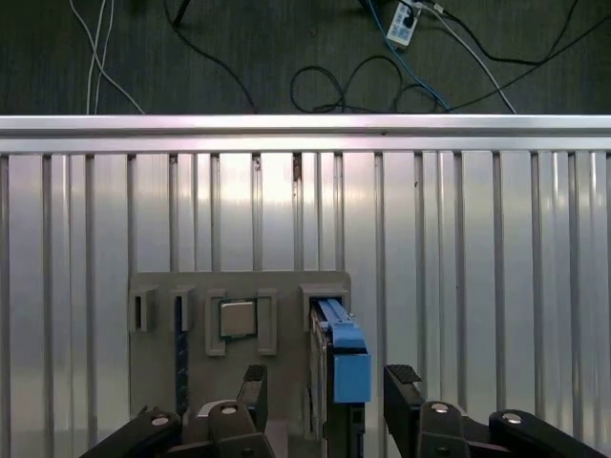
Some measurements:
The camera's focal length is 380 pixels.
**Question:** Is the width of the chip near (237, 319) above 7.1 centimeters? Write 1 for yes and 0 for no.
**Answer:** 0

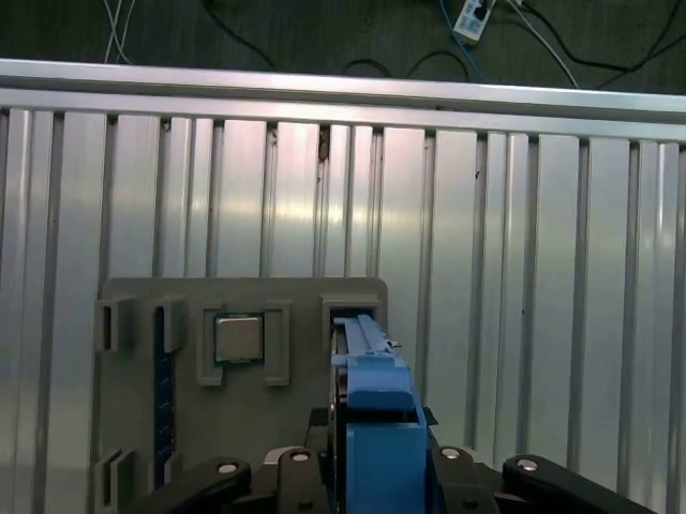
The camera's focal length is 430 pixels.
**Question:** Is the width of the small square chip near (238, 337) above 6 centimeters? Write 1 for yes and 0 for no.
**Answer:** 0

